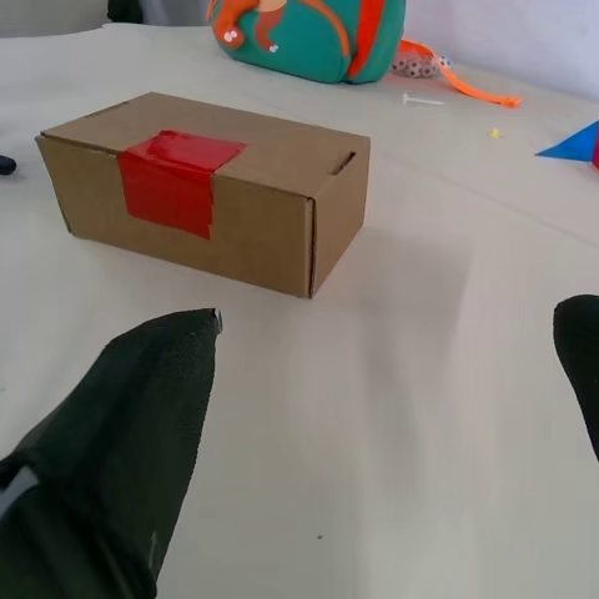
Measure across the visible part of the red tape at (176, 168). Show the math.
Actual size ≈ 4.8 cm
Edge pixels: (160, 223), (187, 134)
Apparent size = √((187 - 160)² + (223 - 134)²) = 93 px
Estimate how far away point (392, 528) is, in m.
0.165
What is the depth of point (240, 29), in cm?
55.0
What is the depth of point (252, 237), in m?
0.237
